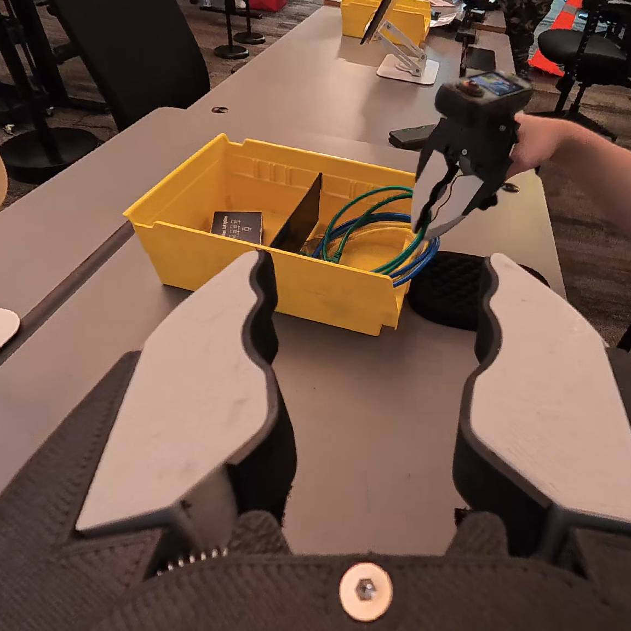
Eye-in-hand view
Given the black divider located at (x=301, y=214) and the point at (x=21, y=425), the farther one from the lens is the black divider located at (x=301, y=214).
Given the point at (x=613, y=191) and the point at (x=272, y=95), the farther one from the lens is the point at (x=272, y=95).
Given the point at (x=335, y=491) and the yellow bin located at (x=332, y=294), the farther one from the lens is the yellow bin located at (x=332, y=294).
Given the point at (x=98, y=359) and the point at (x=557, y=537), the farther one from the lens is the point at (x=98, y=359).
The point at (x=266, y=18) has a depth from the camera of 3.939 meters.
